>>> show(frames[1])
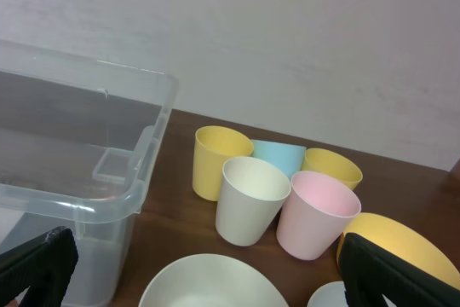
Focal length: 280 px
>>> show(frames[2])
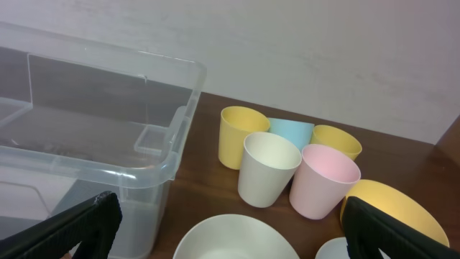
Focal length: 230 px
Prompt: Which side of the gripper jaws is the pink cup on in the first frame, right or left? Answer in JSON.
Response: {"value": "right"}

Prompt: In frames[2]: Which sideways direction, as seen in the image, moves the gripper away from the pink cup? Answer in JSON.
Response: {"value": "left"}

